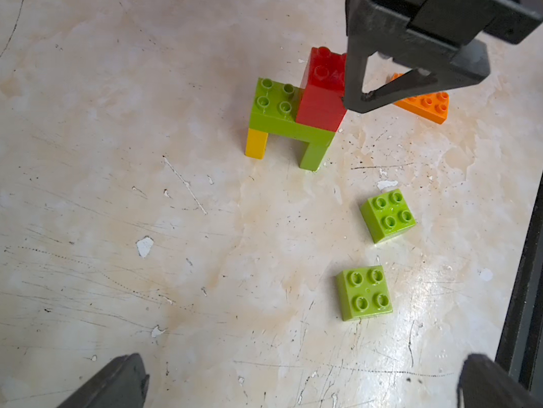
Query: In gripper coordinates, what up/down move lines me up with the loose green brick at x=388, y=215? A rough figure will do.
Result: Down 57 millimeters.
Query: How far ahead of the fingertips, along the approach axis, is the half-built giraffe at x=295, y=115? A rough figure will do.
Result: 178 millimeters.
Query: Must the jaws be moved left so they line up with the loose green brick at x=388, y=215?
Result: No.
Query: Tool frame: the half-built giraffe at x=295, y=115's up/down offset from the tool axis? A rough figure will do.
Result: Up 17 millimeters.
